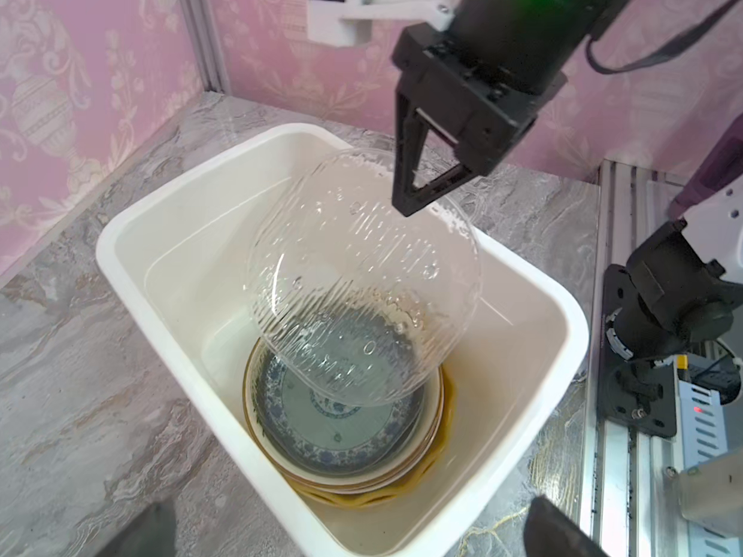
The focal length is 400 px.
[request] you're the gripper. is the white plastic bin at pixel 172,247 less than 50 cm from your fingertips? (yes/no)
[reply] yes
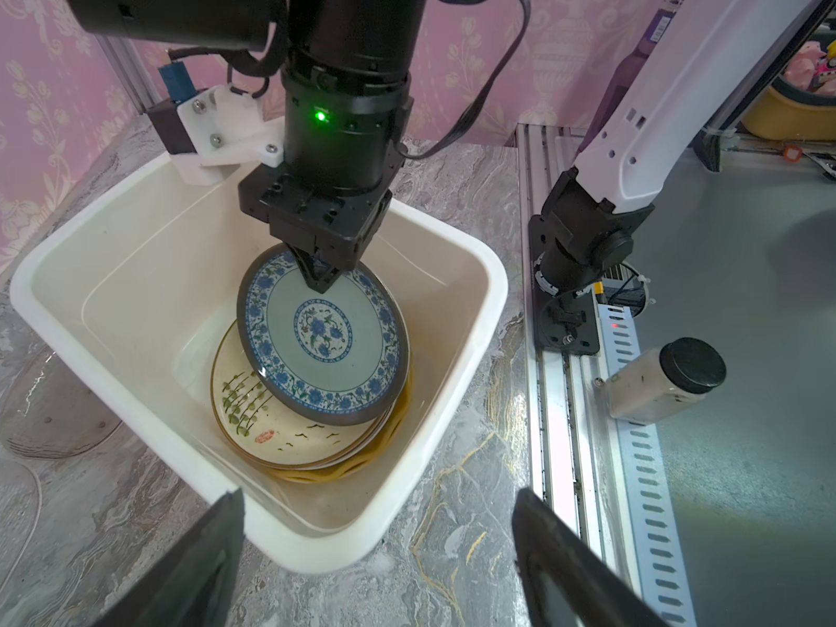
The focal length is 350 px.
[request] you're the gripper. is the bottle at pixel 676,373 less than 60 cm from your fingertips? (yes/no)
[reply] yes
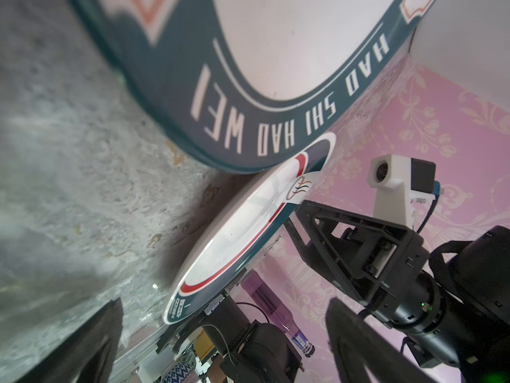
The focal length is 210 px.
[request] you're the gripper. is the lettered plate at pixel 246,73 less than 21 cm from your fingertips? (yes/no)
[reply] yes
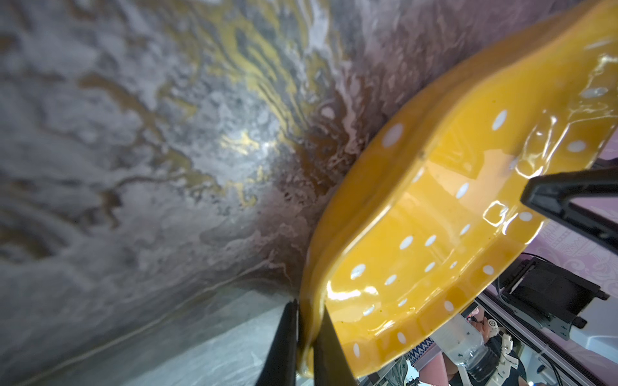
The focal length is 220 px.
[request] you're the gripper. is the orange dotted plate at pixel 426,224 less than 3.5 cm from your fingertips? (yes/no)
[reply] no
